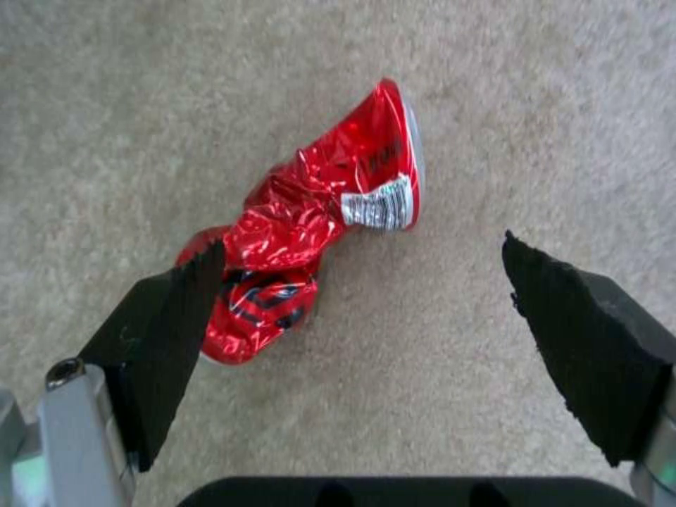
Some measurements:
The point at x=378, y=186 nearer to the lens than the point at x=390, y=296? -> yes
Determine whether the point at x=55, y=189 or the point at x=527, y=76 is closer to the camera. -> point at x=527, y=76
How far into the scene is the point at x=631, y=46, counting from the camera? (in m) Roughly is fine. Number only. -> 0.19
